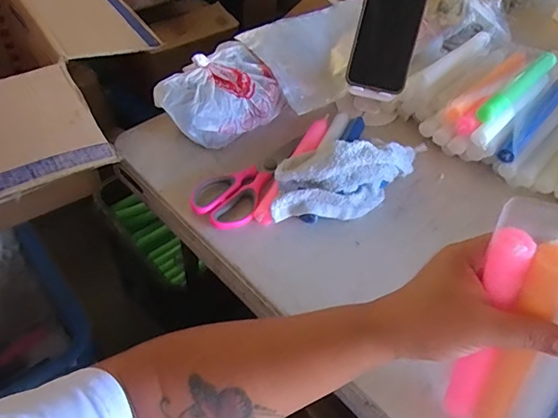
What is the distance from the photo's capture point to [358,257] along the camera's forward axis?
0.507 m

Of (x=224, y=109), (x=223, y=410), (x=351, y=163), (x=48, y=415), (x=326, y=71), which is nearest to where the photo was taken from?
(x=48, y=415)

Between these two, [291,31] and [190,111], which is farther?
[291,31]

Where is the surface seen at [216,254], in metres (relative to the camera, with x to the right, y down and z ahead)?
(-0.070, 0.051, 0.498)

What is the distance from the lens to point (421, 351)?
0.951 ft

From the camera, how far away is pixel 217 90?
0.567 m

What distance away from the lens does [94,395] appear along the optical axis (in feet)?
0.959

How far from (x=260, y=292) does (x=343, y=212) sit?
136 mm

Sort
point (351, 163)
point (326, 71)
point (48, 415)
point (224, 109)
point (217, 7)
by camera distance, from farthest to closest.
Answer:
point (217, 7) → point (326, 71) → point (224, 109) → point (351, 163) → point (48, 415)

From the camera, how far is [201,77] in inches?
22.64

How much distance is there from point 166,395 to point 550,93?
0.654m

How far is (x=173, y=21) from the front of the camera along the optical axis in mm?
1507

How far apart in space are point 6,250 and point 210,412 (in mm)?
547

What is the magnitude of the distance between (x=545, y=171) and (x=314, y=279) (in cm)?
34.2

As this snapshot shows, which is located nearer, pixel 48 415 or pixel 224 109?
pixel 48 415

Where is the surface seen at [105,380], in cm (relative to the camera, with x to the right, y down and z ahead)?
(-12.0, 11.8, 30.7)

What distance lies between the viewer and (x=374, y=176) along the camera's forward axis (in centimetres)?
52.7

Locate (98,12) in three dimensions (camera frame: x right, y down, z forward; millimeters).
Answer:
(-333, -363, 825)

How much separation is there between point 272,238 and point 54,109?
30.9 centimetres

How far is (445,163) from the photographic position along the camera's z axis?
61.7cm

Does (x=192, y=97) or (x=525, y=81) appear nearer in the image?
(x=192, y=97)

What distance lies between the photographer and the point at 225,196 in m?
0.527

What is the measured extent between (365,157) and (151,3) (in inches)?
50.29
